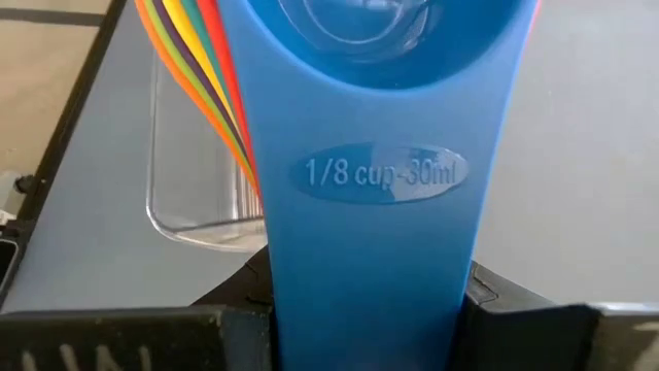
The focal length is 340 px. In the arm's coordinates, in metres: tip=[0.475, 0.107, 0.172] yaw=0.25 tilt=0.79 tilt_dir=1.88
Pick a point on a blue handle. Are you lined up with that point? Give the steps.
Blue handle: at (376, 206)
Where the gripper would land, going straight down: (361, 244)
Error right in the picture: about 0.001 m
Error up in the picture: about -0.008 m, ignoring height (the point only appears above the landing spot because of the viewpoint)
Picture right, in the arm's axes = (cos(yaw), sin(yaw)) = (cos(0.25), sin(0.25)) = (0.969, 0.247)
Picture up, in the arm's axes = (-sin(yaw), cos(yaw)) = (-0.247, 0.969)
Move = error right * picture right + error up * picture up = 0.001 * (0.969, 0.247) + (-0.008) * (-0.247, 0.969) = (0.003, -0.008) m
Target = tip + move = (0.475, 0.107) + (0.003, -0.008) = (0.478, 0.099) m
Length of the move = sqrt(0.003^2 + (-0.008)^2) = 0.009 m
Lined up (within 0.02 m)? 0.009 < 0.02, so yes
